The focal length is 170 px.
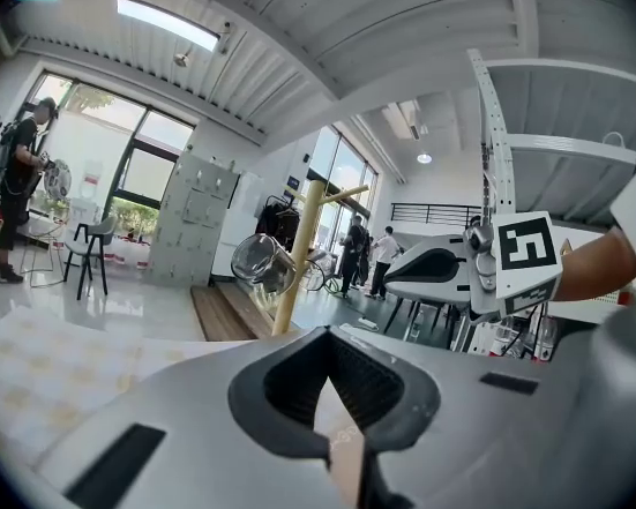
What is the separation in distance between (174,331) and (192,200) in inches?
67.84

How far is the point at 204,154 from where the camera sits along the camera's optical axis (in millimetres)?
2361

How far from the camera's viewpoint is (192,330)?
141.5 centimetres

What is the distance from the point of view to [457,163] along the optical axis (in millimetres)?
4620

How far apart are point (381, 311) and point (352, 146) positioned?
16.896 feet

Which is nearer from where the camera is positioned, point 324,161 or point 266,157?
point 266,157

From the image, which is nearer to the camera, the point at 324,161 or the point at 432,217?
the point at 324,161

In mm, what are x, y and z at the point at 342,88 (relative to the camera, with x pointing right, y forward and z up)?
(270, 1510, 1938)

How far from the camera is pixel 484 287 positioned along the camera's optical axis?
131 mm

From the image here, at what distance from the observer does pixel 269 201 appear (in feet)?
10.700

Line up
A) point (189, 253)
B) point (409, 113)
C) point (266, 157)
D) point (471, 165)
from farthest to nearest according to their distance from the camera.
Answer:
point (471, 165) → point (409, 113) → point (266, 157) → point (189, 253)

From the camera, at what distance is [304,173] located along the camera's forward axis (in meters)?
3.823

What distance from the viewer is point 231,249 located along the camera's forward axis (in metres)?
2.579

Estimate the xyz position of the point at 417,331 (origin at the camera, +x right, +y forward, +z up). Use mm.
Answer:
(1226, 1911, -987)

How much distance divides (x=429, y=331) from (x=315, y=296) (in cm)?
188.5

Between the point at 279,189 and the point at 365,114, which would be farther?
the point at 365,114

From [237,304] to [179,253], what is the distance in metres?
1.167

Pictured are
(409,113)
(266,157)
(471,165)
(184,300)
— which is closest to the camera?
(184,300)

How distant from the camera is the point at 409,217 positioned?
6.247m

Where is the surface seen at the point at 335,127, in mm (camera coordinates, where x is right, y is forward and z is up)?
(502, 4448, 3822)

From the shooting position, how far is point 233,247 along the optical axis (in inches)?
102.27

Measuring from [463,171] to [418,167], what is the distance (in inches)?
68.41

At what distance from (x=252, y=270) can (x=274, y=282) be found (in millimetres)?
24
